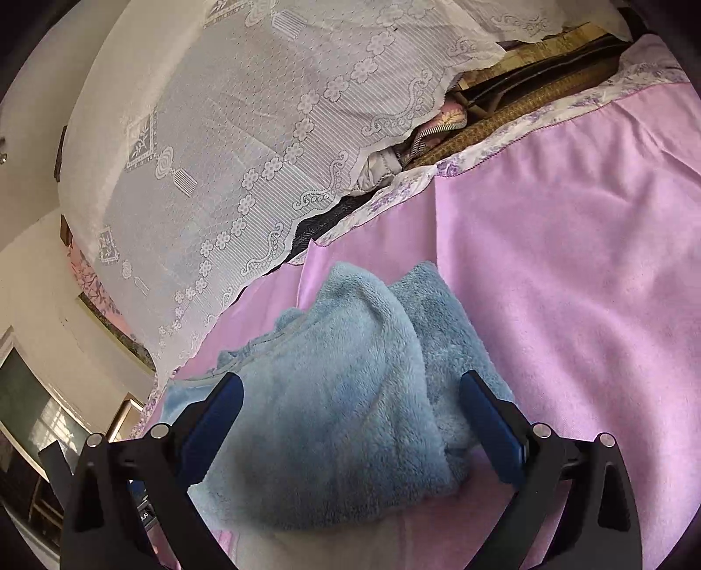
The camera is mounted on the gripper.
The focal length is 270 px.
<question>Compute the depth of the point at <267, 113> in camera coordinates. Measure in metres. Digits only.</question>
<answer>0.429</answer>
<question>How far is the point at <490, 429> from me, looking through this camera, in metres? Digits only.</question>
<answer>0.079</answer>
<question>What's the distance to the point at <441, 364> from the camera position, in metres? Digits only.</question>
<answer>0.126</answer>
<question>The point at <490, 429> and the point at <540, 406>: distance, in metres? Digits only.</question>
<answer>0.034</answer>
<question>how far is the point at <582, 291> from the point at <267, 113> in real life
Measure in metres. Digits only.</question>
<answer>0.570</answer>
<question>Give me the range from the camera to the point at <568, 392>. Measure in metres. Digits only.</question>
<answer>0.083</answer>
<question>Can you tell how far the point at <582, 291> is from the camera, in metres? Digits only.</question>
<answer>0.107</answer>
